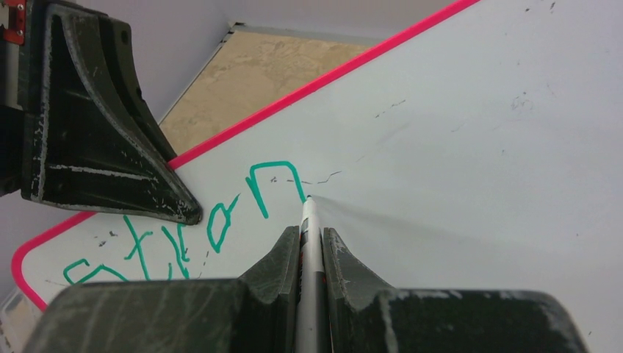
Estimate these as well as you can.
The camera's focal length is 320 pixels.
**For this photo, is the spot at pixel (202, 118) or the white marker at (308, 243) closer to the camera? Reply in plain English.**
It's the white marker at (308, 243).

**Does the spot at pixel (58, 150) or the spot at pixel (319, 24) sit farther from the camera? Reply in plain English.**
The spot at pixel (319, 24), I'd say.

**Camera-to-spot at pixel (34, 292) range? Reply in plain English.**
Maybe 18.0 cm.

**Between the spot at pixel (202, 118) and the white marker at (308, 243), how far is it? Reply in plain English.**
I'd say 53.9 cm.

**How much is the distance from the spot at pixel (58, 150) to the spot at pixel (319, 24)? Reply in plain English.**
Roughly 54.5 cm in a straight line.

